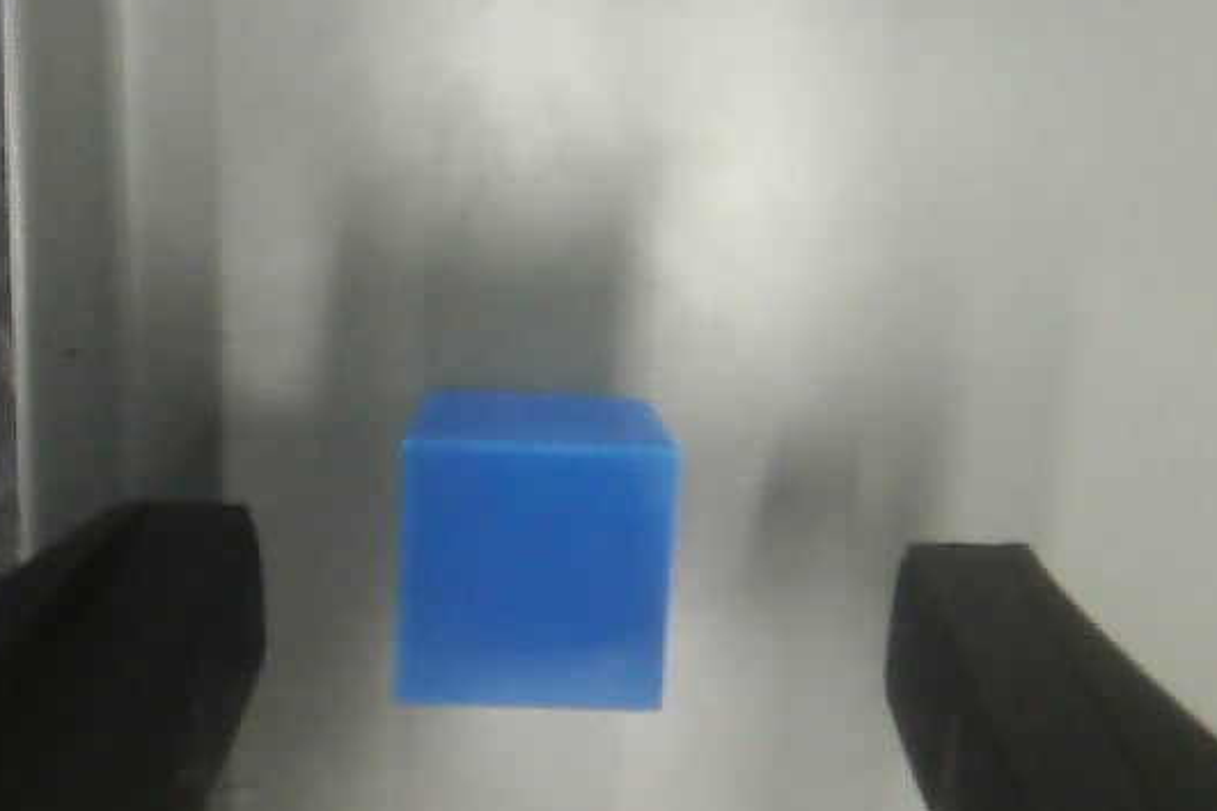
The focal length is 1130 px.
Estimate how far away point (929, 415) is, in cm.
17.3
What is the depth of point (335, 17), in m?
0.160
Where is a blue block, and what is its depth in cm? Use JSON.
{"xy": [539, 553], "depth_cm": 13.6}
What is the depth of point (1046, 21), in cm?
16.7
